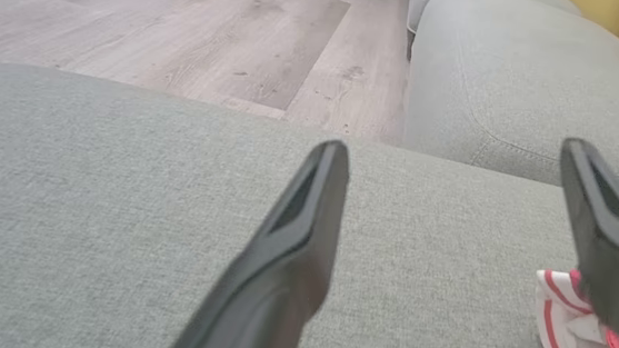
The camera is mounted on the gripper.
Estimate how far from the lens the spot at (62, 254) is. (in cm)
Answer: Depth: 27.1 cm.
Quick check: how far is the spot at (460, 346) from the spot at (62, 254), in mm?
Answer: Just about 180 mm.
